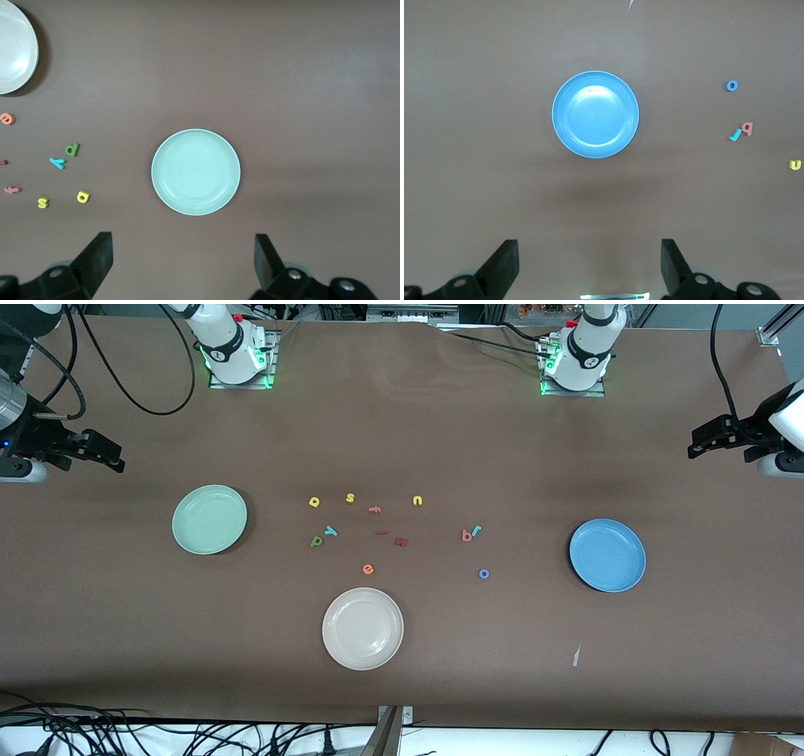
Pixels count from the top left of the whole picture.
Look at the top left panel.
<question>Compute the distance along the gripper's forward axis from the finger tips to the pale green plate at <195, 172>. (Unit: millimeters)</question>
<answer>In the pointing direction, the distance still to close between the jaws and the pale green plate at <195, 172> is 395 millimeters.</answer>
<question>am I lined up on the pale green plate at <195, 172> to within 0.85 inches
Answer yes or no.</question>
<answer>no</answer>
